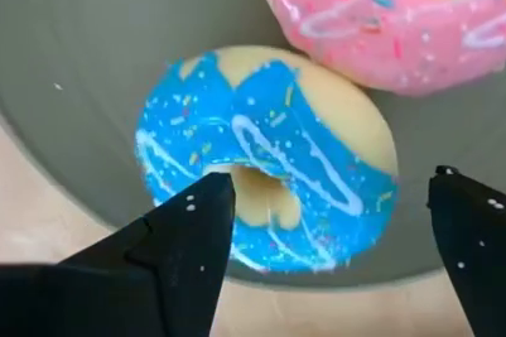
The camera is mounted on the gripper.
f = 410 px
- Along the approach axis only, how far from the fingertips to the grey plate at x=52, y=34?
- 4 cm
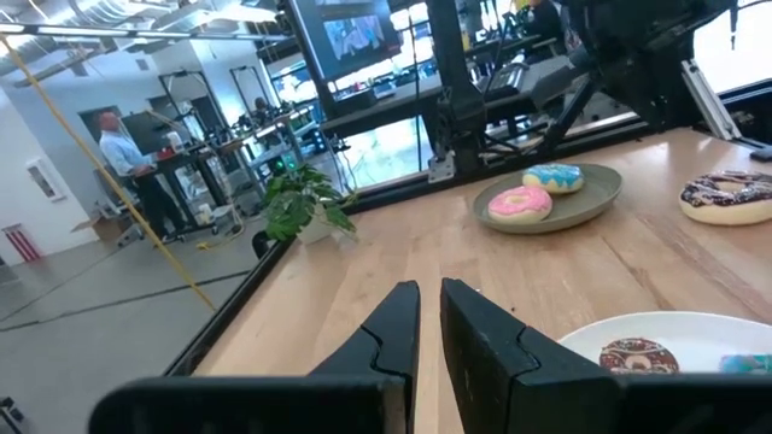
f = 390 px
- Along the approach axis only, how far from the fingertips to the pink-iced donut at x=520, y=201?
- 37 cm
